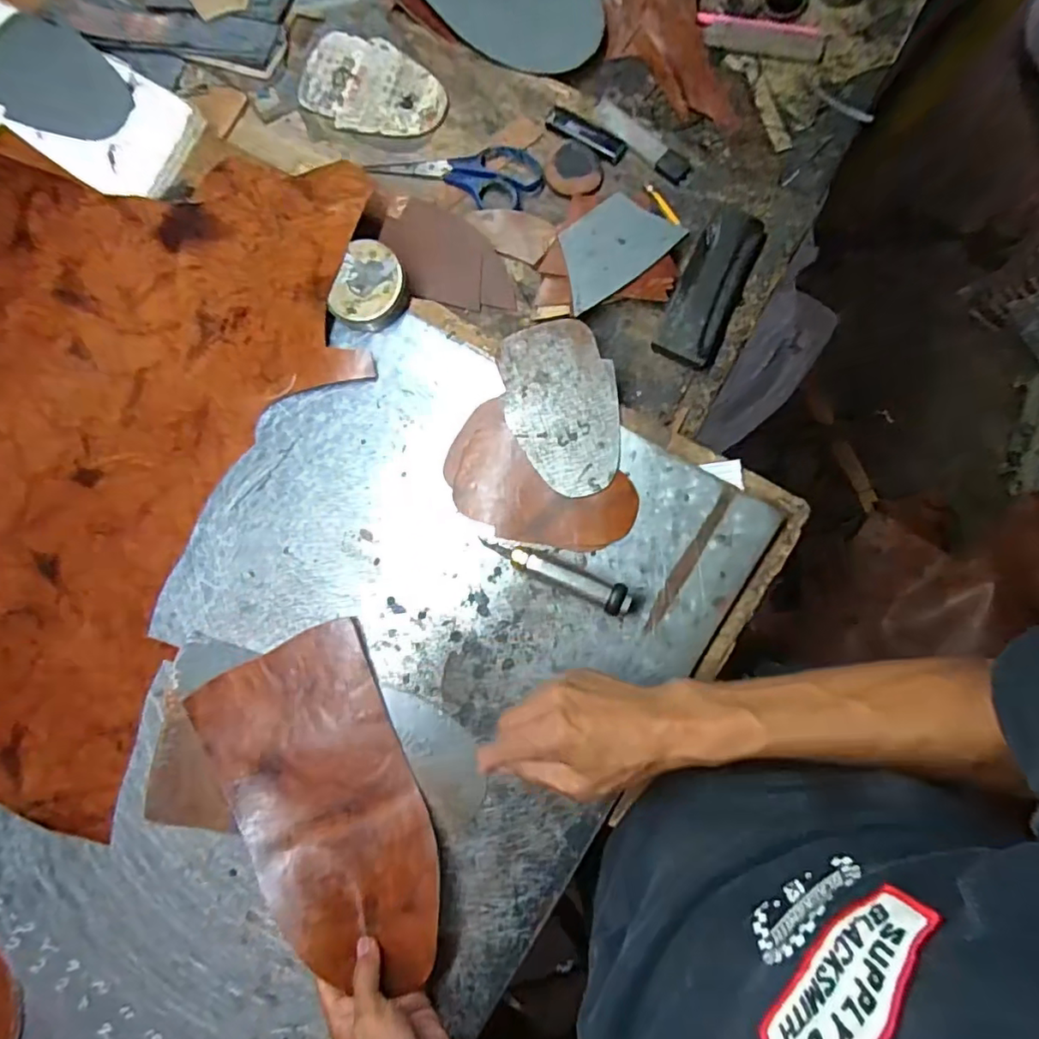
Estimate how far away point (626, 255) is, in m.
0.512
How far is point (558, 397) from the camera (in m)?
0.495
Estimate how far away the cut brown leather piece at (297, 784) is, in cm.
47.3
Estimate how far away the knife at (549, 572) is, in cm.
47.4
